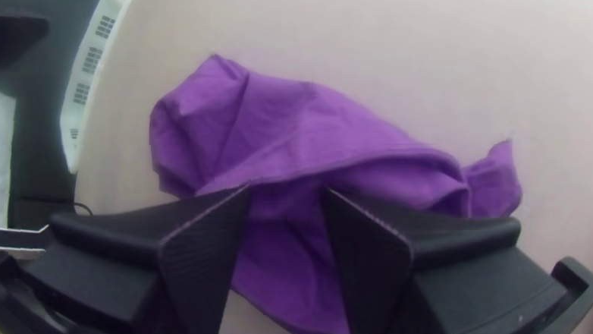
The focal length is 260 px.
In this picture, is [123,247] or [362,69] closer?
[123,247]

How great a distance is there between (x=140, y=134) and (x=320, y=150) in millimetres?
357

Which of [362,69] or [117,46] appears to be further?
[117,46]

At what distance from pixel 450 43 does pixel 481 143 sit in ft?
0.277

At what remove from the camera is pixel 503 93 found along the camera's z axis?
15.1 cm

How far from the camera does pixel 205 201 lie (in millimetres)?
71

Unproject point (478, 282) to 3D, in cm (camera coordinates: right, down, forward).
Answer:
(3.3, 2.3, 3.5)

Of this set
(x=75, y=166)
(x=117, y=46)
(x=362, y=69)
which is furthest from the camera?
(x=75, y=166)

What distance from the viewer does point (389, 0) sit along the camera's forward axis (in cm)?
19.0

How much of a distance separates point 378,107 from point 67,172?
82.8 cm

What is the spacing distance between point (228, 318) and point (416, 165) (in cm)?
28.2

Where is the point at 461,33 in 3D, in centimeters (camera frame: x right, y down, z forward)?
(14.0, -10.4, 16.4)

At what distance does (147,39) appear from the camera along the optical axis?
14.55 inches

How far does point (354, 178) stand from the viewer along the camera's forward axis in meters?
0.104

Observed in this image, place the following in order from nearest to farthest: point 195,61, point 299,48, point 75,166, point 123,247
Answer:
point 123,247 < point 299,48 < point 195,61 < point 75,166

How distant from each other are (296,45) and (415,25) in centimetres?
11.7

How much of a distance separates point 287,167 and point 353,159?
27mm

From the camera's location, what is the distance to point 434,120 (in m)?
0.179

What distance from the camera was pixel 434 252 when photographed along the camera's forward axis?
0.040 meters

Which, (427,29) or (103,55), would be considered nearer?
(427,29)

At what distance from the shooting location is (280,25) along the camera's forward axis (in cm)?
24.2

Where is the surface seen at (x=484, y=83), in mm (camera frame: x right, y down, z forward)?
(150, -58, 158)

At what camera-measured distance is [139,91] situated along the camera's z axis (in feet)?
1.203
